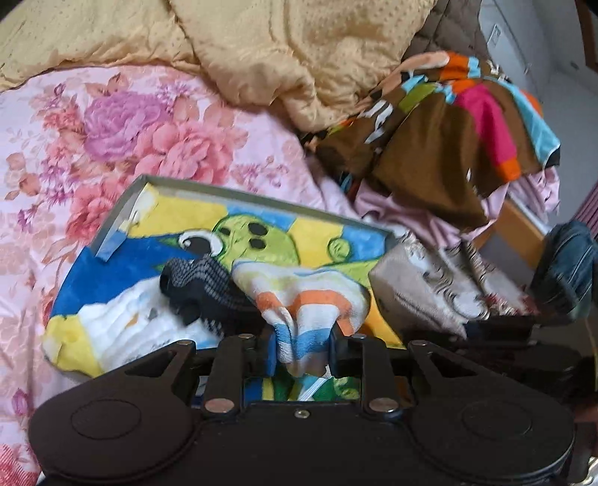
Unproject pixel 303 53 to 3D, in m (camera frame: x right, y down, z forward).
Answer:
(0.002, -0.438, 0.481)

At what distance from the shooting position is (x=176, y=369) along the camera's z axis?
0.249 feet

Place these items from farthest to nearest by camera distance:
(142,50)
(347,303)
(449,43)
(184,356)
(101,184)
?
1. (449,43)
2. (142,50)
3. (101,184)
4. (347,303)
5. (184,356)

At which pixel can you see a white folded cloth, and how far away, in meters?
(123, 322), 0.174 meters

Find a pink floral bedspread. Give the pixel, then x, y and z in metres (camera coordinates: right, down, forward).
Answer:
(112, 123), at (-0.259, -0.184, 0.284)

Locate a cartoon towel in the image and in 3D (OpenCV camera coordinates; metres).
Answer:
(262, 232), at (-0.050, -0.033, 0.339)

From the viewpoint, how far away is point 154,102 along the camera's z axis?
32.2 centimetres

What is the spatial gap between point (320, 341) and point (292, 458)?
0.086 m

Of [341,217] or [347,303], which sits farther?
[341,217]

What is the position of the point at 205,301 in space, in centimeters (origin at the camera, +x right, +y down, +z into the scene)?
(-6.6, 2.9, 18.2)

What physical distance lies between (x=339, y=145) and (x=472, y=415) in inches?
16.49

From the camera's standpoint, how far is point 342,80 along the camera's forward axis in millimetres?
436

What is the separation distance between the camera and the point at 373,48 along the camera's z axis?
1.416 feet

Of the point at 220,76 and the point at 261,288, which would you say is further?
the point at 220,76

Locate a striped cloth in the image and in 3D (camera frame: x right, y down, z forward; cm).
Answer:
(310, 307), at (0.4, 2.4, 13.7)

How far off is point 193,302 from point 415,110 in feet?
1.438

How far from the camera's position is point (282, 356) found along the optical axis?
5.05 inches

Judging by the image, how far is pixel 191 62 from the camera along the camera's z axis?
357 mm

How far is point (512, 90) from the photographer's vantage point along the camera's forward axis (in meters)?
0.349

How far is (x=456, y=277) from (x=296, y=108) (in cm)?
37.3

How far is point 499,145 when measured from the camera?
0.339 meters
